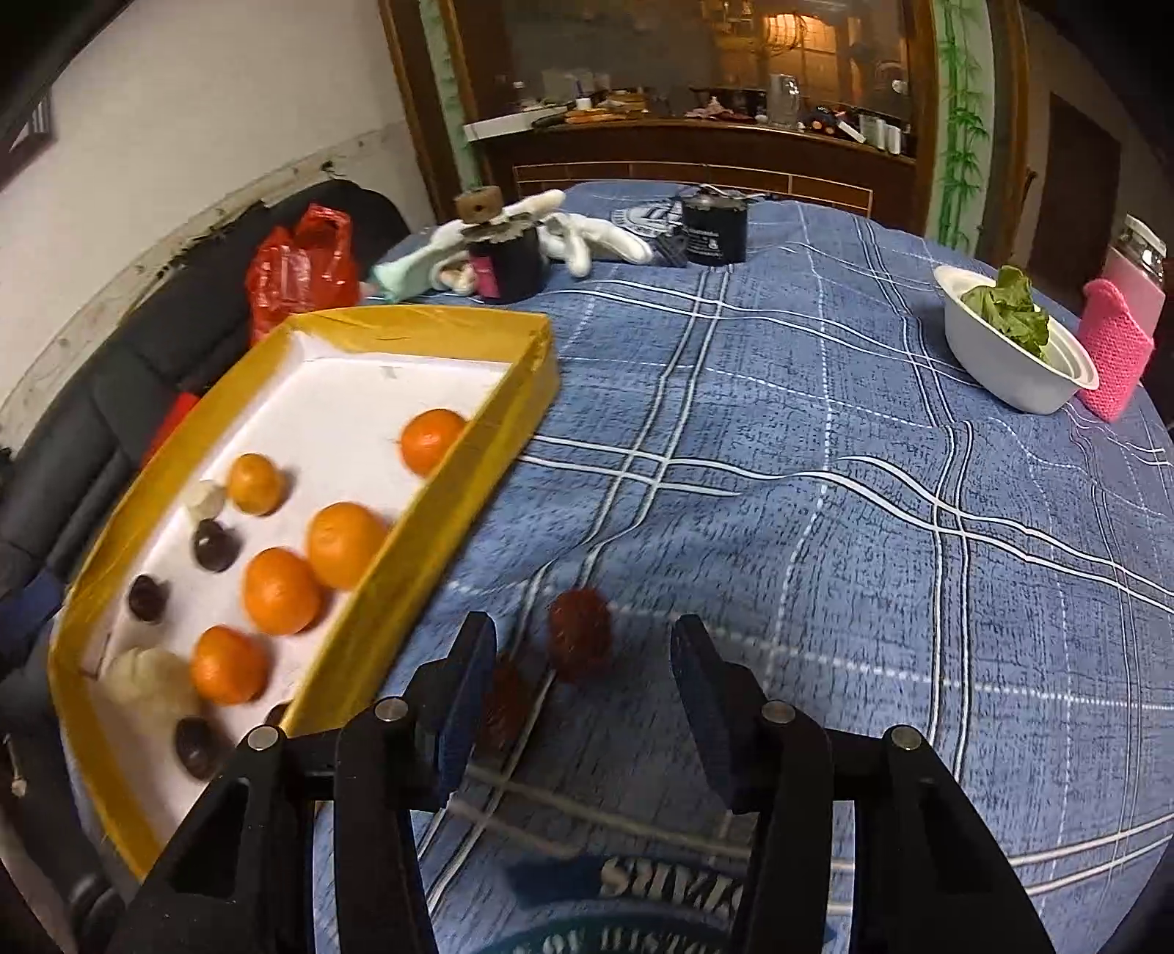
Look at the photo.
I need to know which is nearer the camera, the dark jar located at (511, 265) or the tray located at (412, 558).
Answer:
The tray.
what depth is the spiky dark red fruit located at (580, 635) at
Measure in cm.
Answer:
Approx. 13.6 centimeters.
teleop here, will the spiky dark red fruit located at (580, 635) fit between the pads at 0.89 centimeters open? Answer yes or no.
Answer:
No.
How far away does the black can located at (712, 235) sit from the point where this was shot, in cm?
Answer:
Approx. 30.9 centimeters.
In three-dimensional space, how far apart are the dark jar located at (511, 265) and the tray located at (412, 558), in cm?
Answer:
Approx. 24.6 centimeters.
